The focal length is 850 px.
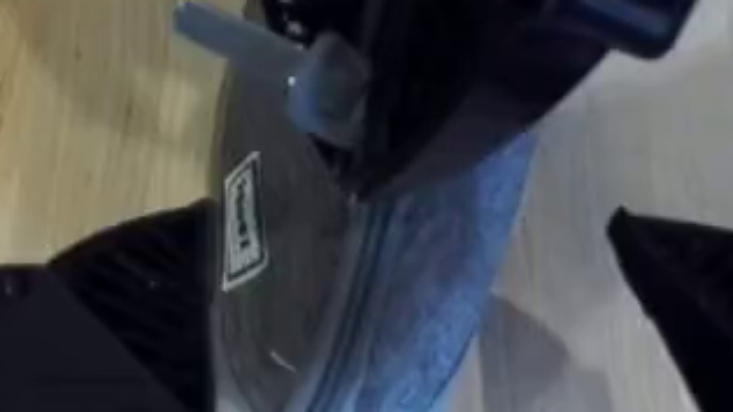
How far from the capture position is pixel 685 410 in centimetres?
30.3

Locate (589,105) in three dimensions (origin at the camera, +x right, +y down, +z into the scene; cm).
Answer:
(8.3, -3.8, 34.2)

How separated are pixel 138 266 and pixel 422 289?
8.2 centimetres

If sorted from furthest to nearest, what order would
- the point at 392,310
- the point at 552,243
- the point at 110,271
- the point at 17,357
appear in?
the point at 552,243
the point at 392,310
the point at 110,271
the point at 17,357

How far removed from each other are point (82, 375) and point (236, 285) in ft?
0.42

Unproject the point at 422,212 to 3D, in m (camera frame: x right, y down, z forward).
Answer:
(0.012, 0.002, 0.198)

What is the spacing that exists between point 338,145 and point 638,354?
178 mm

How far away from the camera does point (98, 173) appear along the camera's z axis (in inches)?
11.69

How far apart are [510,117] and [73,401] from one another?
0.08m

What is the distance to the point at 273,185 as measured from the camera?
0.23 m

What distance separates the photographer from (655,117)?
34.5 cm

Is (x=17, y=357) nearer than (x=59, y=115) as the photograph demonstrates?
Yes

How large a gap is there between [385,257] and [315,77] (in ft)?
0.20

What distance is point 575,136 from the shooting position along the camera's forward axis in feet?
1.10

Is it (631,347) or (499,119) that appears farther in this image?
(631,347)

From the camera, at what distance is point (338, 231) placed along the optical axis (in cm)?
20.2

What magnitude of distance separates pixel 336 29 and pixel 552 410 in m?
0.17

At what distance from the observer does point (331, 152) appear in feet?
0.58

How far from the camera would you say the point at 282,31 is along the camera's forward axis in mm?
175

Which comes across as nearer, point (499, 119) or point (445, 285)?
point (499, 119)

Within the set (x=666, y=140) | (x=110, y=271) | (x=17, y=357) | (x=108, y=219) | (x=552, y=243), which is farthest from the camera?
(x=666, y=140)

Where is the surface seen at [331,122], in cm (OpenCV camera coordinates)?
(-0.7, -1.6, 16.0)

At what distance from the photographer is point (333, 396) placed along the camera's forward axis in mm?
217
